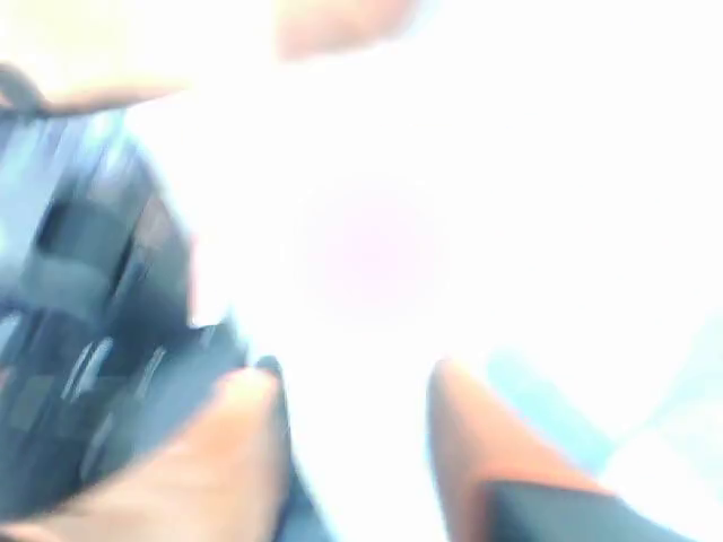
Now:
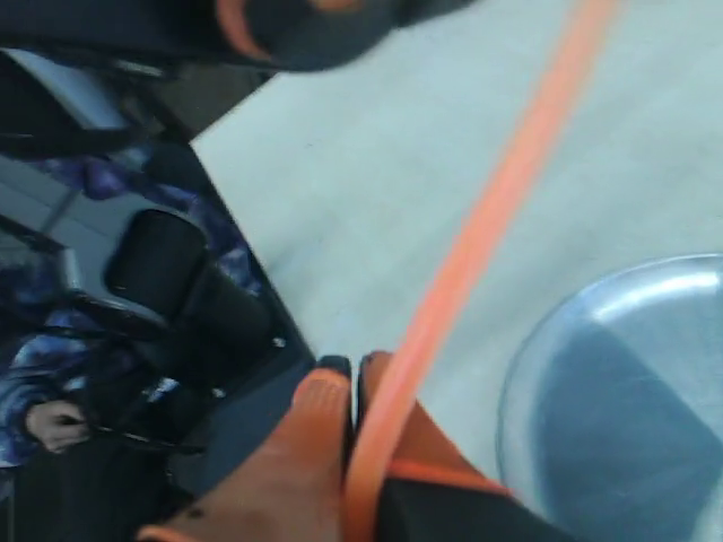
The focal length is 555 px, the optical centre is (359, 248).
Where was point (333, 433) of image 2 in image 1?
on the gripper
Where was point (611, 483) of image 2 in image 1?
hidden
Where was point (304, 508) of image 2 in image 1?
on the gripper
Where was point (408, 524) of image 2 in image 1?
on the gripper
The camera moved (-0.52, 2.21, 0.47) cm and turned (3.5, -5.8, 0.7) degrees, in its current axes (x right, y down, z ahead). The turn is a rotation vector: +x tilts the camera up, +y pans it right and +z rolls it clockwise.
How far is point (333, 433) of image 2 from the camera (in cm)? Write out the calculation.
Same point in image 1: it moves with the camera, so can't triangulate
Depth by eye ≈ 8.4 cm
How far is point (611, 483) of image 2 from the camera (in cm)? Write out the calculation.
Same point in image 1: hidden, so can't triangulate
Depth by eye ≈ 34.4 cm
